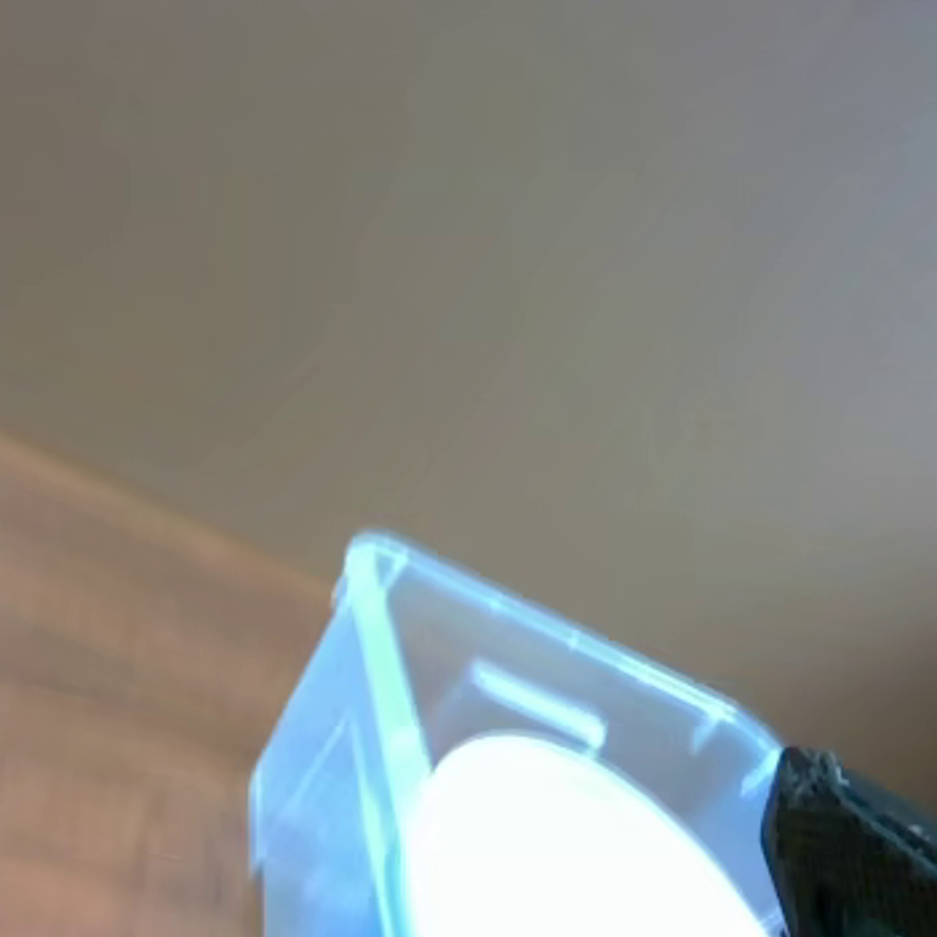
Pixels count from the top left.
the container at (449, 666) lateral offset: right 4.9 cm
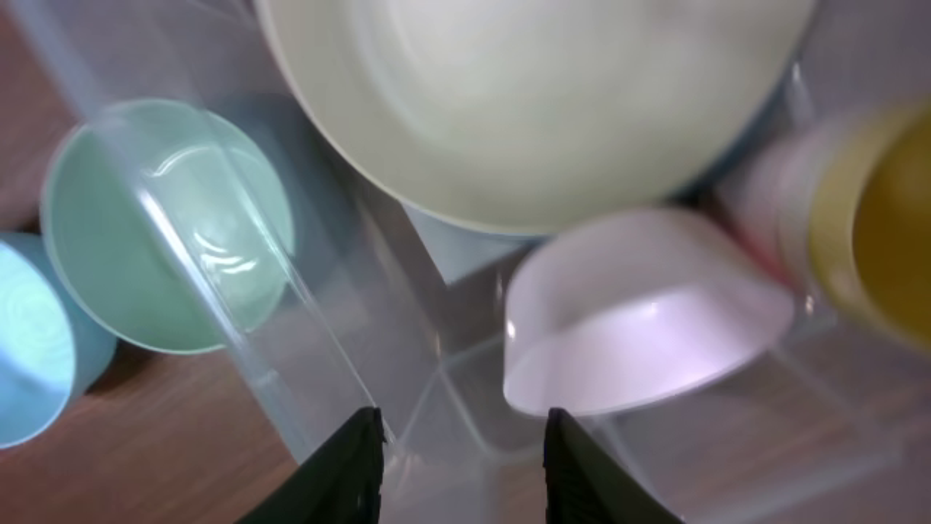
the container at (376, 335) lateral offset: left 5.2 cm
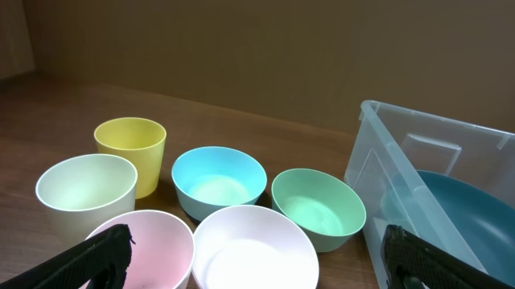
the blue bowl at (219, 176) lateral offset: left 5.8 cm
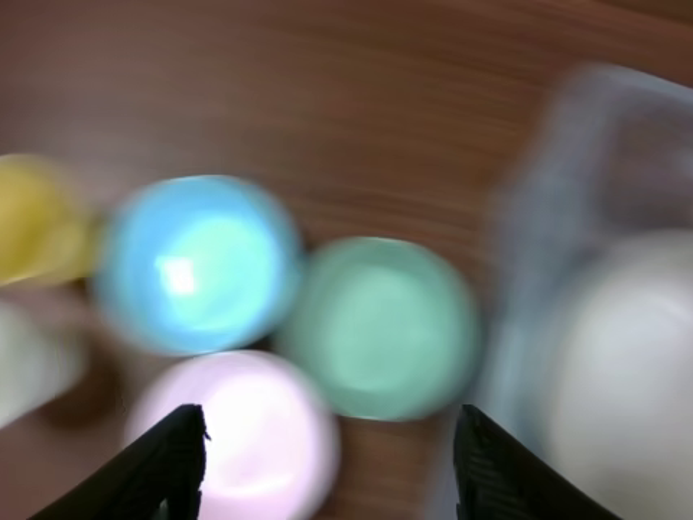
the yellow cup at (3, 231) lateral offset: left 20.3 cm
